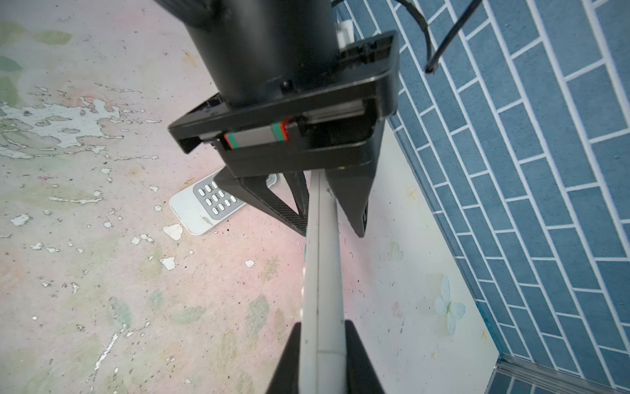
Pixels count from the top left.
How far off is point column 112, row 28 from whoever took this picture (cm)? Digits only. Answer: 28.0
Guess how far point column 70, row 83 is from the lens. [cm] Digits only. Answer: 25.2
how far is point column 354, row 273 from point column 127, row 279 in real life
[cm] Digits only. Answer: 31.6
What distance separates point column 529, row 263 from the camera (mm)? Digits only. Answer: 452
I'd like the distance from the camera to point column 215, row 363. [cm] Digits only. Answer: 27.2
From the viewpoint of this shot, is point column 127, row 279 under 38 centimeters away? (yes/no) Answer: yes
